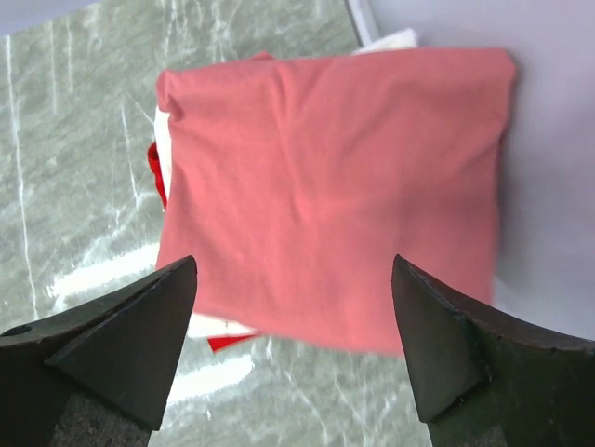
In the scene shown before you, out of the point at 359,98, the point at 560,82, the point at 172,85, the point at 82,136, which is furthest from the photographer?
the point at 82,136

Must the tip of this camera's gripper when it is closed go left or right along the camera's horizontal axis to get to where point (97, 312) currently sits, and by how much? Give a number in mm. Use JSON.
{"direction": "left", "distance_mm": 45}

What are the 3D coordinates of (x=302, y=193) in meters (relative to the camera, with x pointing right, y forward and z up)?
(-0.002, 0.260, 0.020)

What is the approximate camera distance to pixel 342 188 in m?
0.251

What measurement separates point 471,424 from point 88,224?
382 millimetres

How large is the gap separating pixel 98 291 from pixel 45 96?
201 millimetres

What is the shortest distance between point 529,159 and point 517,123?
0.069 ft

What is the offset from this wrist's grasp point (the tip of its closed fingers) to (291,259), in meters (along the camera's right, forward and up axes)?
(-0.005, 0.121, -0.009)

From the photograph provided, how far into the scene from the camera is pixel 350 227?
25.5cm

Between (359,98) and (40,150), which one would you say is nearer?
(359,98)

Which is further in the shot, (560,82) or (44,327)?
(560,82)

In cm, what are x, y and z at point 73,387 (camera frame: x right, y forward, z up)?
(-4.6, 7.2, -3.3)

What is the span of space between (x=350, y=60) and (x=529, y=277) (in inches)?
7.12

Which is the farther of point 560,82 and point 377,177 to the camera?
point 377,177

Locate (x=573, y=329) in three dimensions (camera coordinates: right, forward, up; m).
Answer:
(0.154, 0.207, -0.062)

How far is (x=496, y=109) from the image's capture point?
7.82 inches

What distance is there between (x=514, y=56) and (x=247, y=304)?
234 millimetres

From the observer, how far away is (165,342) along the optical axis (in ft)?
0.382

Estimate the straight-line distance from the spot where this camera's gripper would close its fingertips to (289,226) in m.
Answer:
0.118

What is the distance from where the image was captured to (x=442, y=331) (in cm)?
9.2

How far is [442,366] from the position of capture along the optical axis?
9.2cm

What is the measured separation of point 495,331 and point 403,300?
54 millimetres

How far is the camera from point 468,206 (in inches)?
9.21

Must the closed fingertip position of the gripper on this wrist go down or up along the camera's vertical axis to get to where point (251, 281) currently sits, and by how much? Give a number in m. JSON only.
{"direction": "down", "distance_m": 0.027}

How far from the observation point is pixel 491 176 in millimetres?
224

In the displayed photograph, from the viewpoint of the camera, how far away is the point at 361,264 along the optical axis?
25.8cm

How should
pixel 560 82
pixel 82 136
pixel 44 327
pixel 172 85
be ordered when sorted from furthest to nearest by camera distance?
pixel 82 136 → pixel 172 85 → pixel 560 82 → pixel 44 327
